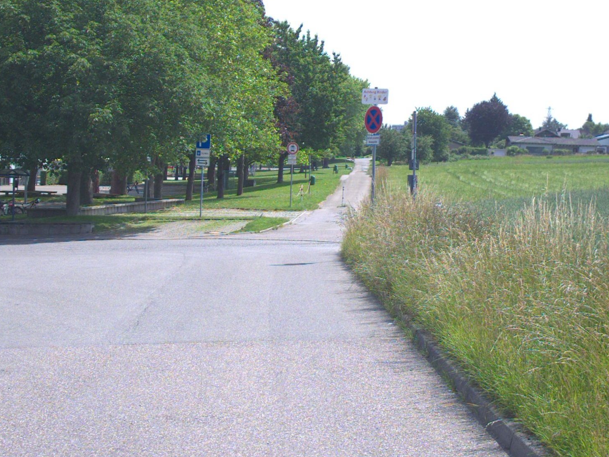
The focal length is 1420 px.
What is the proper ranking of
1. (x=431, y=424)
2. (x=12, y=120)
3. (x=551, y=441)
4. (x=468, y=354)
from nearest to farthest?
(x=551, y=441) → (x=431, y=424) → (x=468, y=354) → (x=12, y=120)

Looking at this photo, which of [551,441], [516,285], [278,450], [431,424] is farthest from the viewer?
[516,285]

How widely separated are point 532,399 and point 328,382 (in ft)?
10.6

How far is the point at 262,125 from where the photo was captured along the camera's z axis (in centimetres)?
7282

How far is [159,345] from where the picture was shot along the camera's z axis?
49.1 feet

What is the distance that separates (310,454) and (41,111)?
4562cm

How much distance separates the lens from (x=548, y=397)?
873 centimetres

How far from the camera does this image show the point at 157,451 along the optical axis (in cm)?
867

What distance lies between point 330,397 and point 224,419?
127cm

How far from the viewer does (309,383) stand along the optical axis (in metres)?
11.8

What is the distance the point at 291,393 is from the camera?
1122 cm

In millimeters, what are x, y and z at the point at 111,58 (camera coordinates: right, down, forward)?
(-6685, -5835, 49146)

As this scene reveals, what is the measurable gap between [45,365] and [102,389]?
6.82 ft

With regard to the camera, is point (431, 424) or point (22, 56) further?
point (22, 56)

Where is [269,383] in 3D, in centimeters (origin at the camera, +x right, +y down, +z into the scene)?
(-29, 128, 1181)

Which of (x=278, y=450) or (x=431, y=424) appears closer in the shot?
(x=278, y=450)

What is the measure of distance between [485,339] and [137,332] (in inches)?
273

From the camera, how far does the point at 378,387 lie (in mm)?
11661

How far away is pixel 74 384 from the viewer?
38.8 ft

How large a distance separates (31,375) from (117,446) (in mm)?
4010

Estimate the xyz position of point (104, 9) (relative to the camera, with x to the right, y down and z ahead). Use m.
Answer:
(-7.22, -7.84, 51.14)

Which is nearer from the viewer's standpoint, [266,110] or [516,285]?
[516,285]

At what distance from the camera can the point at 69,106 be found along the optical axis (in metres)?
49.6
